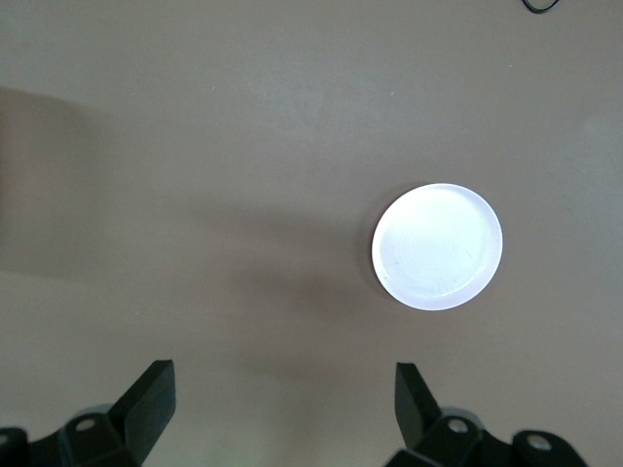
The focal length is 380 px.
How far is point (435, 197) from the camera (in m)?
0.531
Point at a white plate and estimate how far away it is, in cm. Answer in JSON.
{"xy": [438, 246], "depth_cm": 54.7}
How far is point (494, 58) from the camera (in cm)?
50.0
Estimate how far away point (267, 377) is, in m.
0.594
